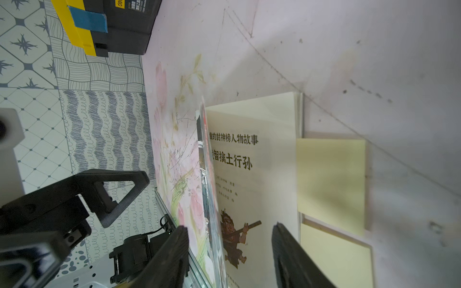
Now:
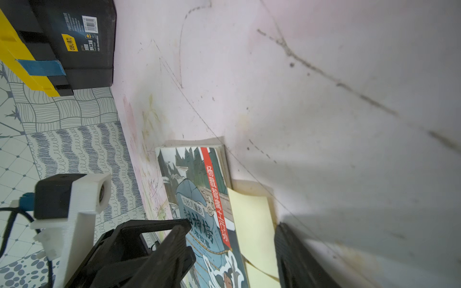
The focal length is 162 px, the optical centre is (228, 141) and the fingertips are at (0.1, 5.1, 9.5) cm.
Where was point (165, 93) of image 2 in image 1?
[222, 49]
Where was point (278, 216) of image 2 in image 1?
[373, 166]
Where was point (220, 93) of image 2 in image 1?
[315, 31]
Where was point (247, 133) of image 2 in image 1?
[348, 73]
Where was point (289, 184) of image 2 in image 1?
[406, 125]
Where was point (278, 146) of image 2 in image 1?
[401, 80]
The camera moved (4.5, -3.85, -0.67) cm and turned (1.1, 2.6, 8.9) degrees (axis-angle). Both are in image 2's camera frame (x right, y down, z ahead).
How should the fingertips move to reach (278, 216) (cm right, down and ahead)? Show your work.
In image 1: (373, 166)
Lens distortion: small
Corrected for the turn = (373, 166) rotated by (-1.1, -2.6, -8.9) degrees = (363, 147)
Disparity in x = 363 − 278 = 85 px
Pixels from centre = 363 − 228 = 135 px
Depth = (focal length × move right − pixels from centre × move ahead) / disparity = (162 × 4.5 − 135 × (-0.67)) / 85 = (729 − (-90.45)) / 85 = 819.45 / 85 = 9.6 cm
Right of the camera ≈ 3.0 cm
Down from the camera ≈ 4.2 cm
From the fingertips = (right, down, depth) − fingertips = (3.0, 4.2, 9.6) − (0.1, 5.1, 9.5) = (2.9, -0.9, 0.1) cm
If I closed now, would that point be between the fingertips? maybe
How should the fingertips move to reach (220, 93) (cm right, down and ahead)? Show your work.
In image 1: (315, 31)
Lens distortion: small
Corrected for the turn = (315, 31) rotated by (-1.1, -2.6, -8.9) degrees = (288, 27)
Disparity in x = 288 − 220 = 68 px
Pixels from centre = 288 − 228 = 60 px
Depth = (focal length × move right − pixels from centre × move ahead) / disparity = (162 × 4.5 − 60 × (-0.67)) / 68 = (729 − (-40.2)) / 68 = 769.2 / 68 = 11.3 cm
Right of the camera ≈ -0.5 cm
Down from the camera ≈ -3.2 cm
From the fingertips = (right, down, depth) − fingertips = (-0.5, -3.2, 11.3) − (0.1, 5.1, 9.5) = (-0.6, -8.3, 1.8) cm
If I closed now, would that point be between the fingertips? no
